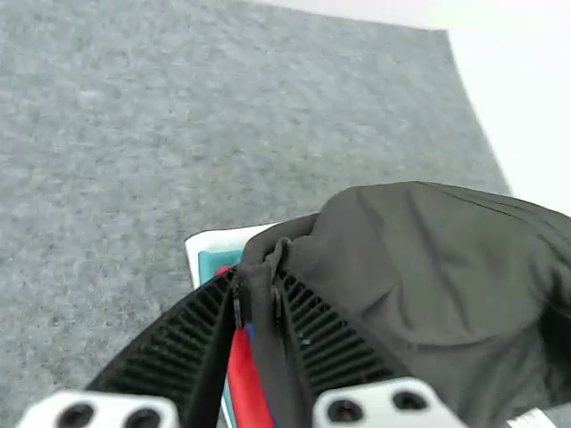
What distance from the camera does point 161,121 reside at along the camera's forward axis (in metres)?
0.37

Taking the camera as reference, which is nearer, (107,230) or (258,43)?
(107,230)

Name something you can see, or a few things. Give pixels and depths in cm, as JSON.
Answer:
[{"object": "smooth white floor", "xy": [525, 90], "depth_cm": 54.5}]

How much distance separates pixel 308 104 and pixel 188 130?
5.80 inches

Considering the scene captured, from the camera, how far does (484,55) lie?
23.07 inches

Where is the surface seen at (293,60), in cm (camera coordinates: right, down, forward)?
(2.1, -17.4, 47.3)

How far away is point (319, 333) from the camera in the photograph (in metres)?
0.10

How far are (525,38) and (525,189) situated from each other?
20.1 centimetres

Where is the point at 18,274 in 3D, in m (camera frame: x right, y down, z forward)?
(-0.174, 0.044, 0.275)

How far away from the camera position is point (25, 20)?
0.35 meters

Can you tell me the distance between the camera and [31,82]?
0.33m

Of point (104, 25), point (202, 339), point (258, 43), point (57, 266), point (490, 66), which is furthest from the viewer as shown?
point (490, 66)

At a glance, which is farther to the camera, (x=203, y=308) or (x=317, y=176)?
(x=317, y=176)

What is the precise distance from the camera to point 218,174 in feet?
1.22

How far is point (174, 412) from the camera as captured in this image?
7.1cm

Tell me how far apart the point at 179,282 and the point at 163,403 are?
0.824 feet

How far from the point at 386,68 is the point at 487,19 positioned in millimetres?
175

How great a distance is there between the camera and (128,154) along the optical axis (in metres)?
0.34
